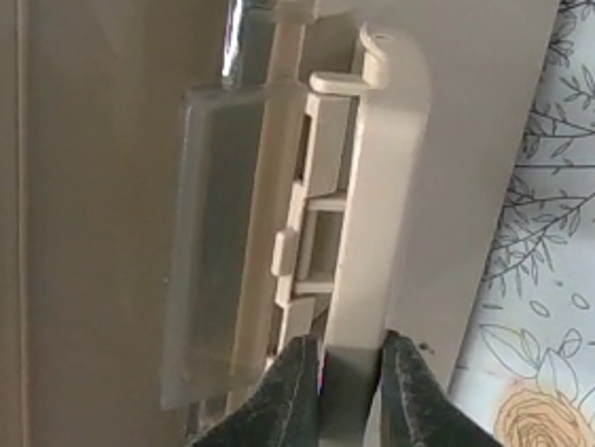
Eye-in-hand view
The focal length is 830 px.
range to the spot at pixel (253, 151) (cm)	16.7
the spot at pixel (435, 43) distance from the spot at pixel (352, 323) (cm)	7.9
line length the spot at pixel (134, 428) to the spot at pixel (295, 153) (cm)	8.3
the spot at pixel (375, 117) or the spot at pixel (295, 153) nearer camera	spot at pixel (375, 117)
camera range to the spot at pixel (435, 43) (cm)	19.0
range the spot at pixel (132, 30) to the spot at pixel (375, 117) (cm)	4.8
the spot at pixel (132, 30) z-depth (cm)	15.4
